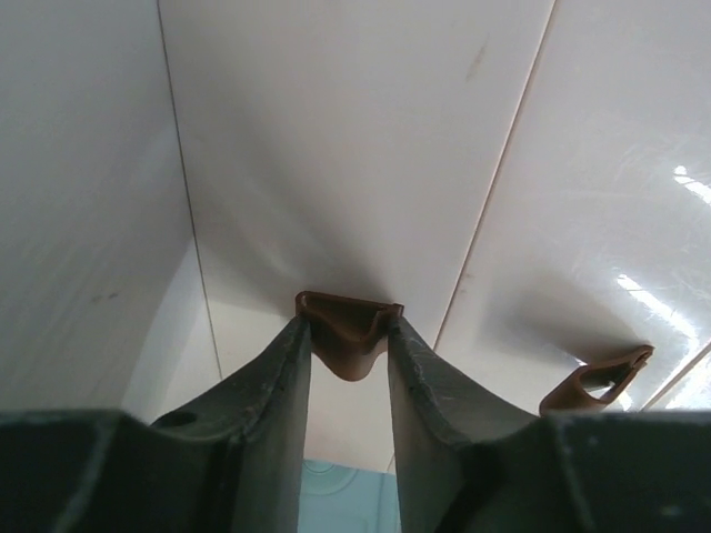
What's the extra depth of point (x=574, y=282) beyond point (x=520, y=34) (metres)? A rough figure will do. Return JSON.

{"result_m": 0.04}

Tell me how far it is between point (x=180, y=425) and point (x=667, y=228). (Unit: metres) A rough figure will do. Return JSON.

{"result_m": 0.12}

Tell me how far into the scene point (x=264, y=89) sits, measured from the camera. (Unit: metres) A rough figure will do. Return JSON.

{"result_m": 0.11}

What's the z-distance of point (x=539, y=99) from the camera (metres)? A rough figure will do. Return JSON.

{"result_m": 0.10}

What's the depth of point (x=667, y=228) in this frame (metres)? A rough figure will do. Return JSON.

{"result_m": 0.11}

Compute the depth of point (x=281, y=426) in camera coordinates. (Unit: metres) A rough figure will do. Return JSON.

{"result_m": 0.09}

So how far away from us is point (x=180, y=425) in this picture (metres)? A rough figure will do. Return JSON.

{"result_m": 0.07}

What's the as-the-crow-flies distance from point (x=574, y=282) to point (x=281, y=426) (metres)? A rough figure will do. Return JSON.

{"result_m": 0.09}

